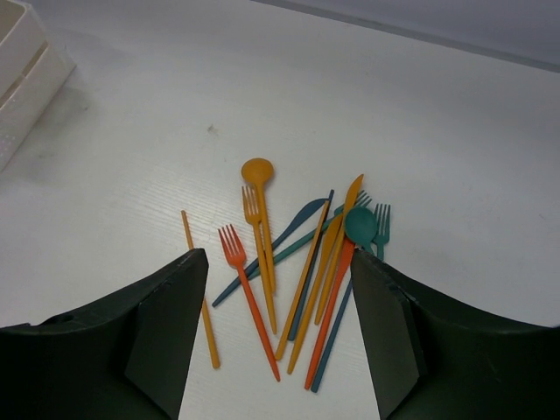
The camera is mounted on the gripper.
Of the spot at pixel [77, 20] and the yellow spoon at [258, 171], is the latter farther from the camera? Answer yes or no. no
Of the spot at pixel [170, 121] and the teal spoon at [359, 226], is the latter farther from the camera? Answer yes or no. no
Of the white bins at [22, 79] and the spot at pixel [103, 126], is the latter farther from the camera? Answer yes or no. yes
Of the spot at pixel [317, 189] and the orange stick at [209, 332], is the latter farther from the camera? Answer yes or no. no
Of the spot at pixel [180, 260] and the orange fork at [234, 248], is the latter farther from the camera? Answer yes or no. yes
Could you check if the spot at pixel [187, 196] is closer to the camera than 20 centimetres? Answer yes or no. no
